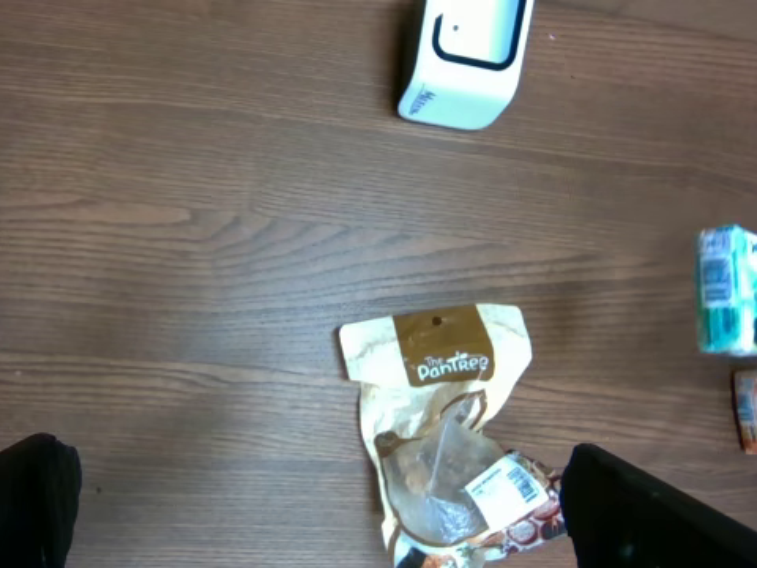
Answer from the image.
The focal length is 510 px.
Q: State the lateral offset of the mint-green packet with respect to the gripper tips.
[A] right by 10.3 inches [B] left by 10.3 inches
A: [A]
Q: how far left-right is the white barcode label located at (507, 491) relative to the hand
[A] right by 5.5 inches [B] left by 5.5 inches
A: [A]
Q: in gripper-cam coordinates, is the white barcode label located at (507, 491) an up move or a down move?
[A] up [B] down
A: [B]
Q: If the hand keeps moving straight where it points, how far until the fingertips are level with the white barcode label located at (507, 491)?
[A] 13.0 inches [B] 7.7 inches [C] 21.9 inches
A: [B]
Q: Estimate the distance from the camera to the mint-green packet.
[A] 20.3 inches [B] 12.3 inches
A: [B]
